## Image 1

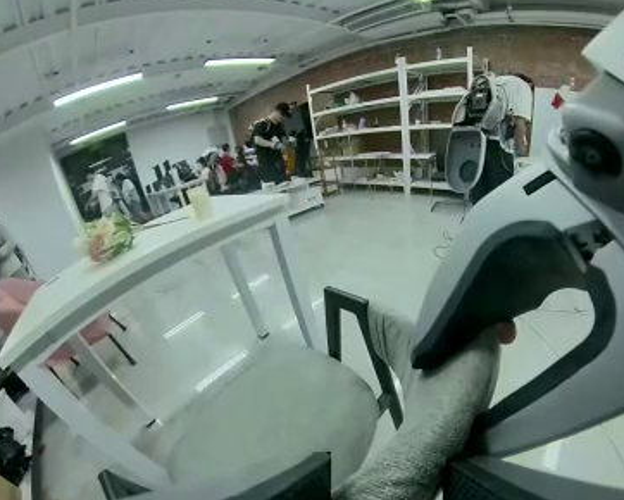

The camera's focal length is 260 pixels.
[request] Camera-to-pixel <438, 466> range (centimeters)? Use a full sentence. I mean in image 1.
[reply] Pixel <438, 466> is at a depth of 6.4 cm.
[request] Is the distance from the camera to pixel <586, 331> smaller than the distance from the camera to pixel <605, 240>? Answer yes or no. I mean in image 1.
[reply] No
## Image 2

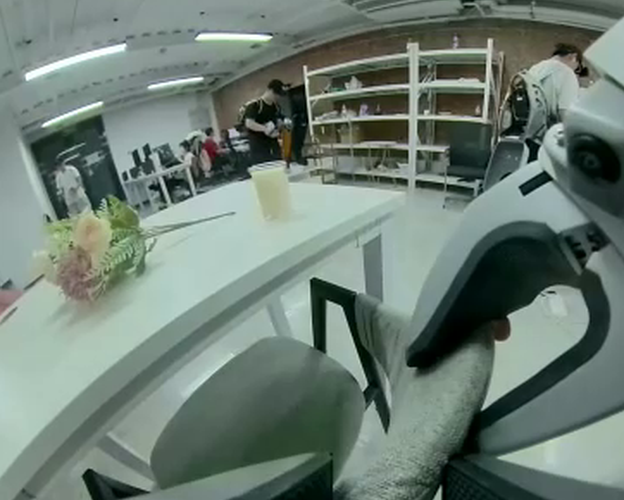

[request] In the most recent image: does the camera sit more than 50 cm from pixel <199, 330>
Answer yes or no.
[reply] No
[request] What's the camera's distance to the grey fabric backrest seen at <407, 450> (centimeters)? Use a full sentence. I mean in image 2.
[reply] The grey fabric backrest seen at <407, 450> lies at roughly 7.0 cm from the camera.
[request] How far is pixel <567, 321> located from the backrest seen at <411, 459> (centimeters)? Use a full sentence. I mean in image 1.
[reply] Taking depth into account, pixel <567, 321> and the backrest seen at <411, 459> are 161.7 cm apart.
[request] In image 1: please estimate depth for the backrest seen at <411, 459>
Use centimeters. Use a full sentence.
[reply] The z-distance from the camera to the backrest seen at <411, 459> is 6.8 cm.
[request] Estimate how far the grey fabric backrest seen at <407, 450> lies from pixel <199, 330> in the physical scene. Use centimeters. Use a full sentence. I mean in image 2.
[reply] Measured point to point, pixel <199, 330> and the grey fabric backrest seen at <407, 450> are 22.8 cm apart.
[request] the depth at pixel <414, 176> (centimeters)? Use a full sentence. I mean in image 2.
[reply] The range from the camera to pixel <414, 176> is 364.3 cm.
